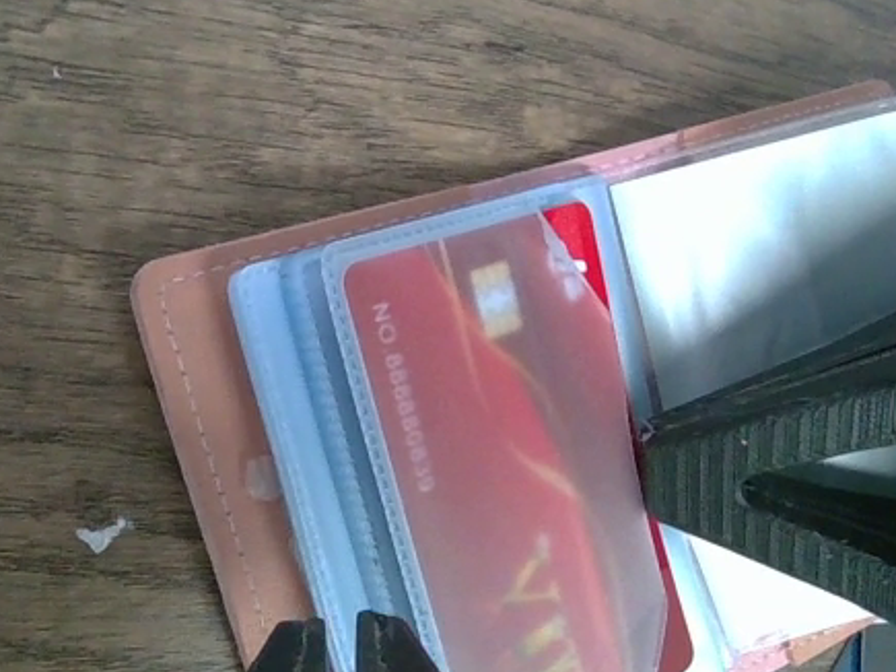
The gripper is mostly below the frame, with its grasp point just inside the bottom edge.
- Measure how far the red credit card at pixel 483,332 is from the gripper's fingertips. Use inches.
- roughly 2.1 inches
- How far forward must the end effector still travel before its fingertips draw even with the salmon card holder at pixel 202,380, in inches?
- Roughly 1.3 inches.
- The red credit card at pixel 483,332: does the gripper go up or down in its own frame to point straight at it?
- In the end effector's frame, pointing straight at the red credit card at pixel 483,332 requires the gripper to move up.
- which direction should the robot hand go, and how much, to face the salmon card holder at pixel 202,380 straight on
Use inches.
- The offset is 0.8 inches left and 0.9 inches up.
